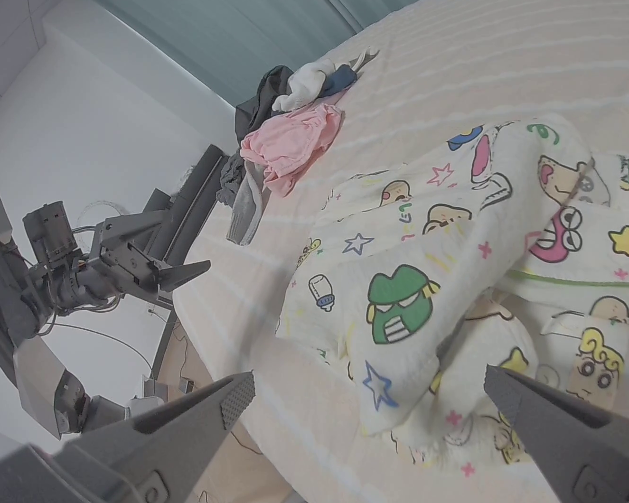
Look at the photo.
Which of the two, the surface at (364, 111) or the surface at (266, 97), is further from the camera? the surface at (266, 97)
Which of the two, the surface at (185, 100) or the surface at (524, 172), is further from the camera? the surface at (185, 100)
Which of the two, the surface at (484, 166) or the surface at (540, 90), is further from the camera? the surface at (540, 90)
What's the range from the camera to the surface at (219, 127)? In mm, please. 2286 mm
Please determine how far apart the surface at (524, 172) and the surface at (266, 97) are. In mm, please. 603 mm
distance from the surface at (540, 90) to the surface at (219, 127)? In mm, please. 2660 mm
